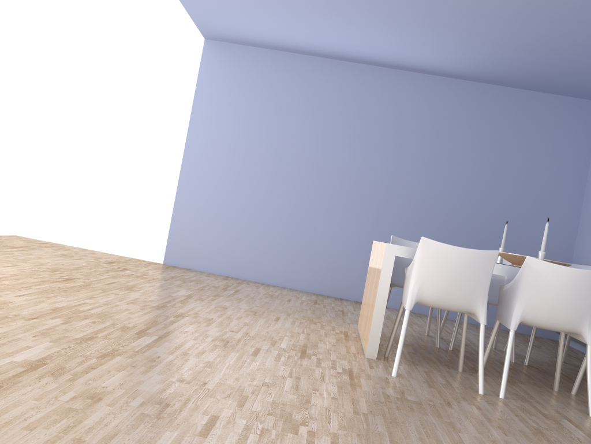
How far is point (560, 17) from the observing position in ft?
13.1

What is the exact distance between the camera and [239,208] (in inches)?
235

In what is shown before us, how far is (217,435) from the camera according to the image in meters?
1.68

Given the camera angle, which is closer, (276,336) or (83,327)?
(83,327)

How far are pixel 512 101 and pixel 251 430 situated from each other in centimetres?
521

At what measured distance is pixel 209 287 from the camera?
4881 millimetres

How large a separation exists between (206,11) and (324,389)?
4182 millimetres

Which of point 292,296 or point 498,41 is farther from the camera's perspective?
point 292,296

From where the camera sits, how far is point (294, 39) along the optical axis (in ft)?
18.2

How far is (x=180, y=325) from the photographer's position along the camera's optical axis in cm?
312

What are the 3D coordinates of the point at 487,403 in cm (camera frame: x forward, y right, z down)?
(263, 99, 93)

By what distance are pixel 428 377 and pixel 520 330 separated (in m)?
3.29

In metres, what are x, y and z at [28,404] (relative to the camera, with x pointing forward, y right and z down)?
(1.65, -0.86, 0.59)

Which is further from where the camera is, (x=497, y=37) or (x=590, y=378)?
(x=497, y=37)

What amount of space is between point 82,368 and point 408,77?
4910mm

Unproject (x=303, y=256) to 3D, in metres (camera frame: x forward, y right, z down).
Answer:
(5.91, 0.10, 0.40)

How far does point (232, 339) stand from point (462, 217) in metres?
3.66

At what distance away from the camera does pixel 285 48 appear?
588 cm

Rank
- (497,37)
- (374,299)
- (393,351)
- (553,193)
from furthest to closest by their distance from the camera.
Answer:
(553,193) → (497,37) → (393,351) → (374,299)

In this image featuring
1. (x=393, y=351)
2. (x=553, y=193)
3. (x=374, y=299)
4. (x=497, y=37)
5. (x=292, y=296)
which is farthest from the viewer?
(x=553, y=193)

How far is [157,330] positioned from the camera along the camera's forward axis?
113 inches

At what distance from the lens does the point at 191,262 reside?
19.7 ft

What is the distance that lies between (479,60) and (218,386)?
4.38 metres
